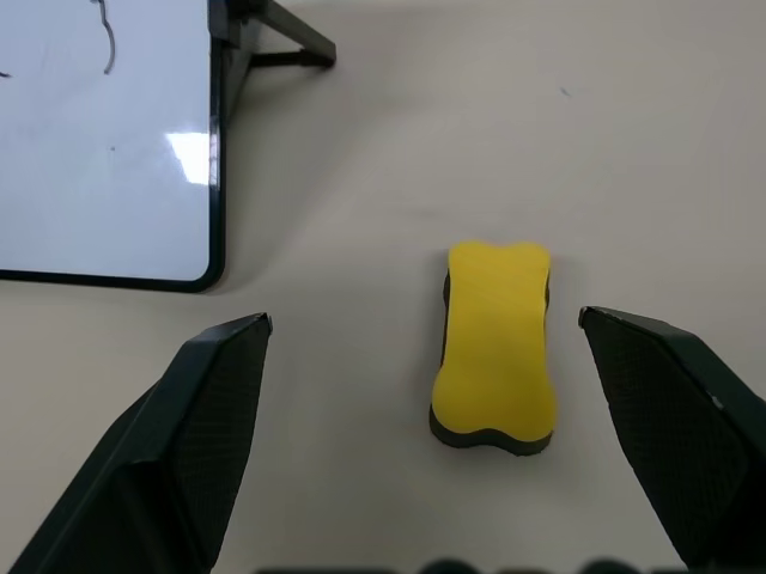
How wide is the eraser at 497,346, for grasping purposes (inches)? 1.3 in
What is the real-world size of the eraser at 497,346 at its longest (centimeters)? 6.7 cm
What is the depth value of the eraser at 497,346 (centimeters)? 15.1 cm
